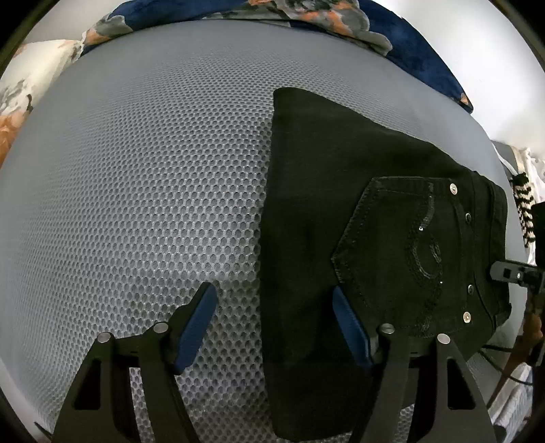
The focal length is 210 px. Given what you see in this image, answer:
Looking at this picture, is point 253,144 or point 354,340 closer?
point 354,340

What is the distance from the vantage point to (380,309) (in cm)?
11.1

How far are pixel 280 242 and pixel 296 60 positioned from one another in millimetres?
244

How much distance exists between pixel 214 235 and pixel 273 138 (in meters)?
0.079

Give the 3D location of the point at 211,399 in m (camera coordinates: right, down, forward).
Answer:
(-0.037, 0.104, 0.094)

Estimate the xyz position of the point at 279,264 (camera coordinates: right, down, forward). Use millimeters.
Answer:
(4, 19, 113)

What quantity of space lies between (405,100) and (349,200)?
258 mm

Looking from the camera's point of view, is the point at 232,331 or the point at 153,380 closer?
the point at 153,380

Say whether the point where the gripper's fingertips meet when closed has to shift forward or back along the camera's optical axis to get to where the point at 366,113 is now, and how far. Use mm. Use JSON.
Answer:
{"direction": "forward", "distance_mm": 58}

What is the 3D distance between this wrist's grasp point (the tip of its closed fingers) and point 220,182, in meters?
0.077

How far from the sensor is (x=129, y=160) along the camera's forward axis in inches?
5.18

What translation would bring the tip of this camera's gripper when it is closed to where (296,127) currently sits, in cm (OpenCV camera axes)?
(1.8, -10.9, 0.7)

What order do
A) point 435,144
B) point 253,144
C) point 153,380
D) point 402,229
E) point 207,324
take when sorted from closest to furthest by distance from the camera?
point 153,380, point 207,324, point 402,229, point 253,144, point 435,144

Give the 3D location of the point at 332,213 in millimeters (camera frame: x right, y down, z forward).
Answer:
(36, -10, 122)

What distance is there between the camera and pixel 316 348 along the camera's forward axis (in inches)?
3.95

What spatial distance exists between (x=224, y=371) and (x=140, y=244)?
0.312 feet

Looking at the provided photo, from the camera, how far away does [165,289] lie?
4.47 inches

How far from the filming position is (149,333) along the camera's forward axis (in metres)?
0.067

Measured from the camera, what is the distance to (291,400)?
3.50 inches

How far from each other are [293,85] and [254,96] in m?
0.050

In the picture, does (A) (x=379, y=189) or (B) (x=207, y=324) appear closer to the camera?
(B) (x=207, y=324)

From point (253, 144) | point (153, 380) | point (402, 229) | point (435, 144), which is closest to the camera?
point (153, 380)

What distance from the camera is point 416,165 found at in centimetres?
13.4

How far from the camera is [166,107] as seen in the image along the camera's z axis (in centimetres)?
15.0

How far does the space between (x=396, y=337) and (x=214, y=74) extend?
10.27 inches

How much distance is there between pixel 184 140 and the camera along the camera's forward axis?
0.142 meters

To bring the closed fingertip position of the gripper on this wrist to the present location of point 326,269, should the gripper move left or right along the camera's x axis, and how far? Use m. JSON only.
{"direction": "right", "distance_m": 0.031}
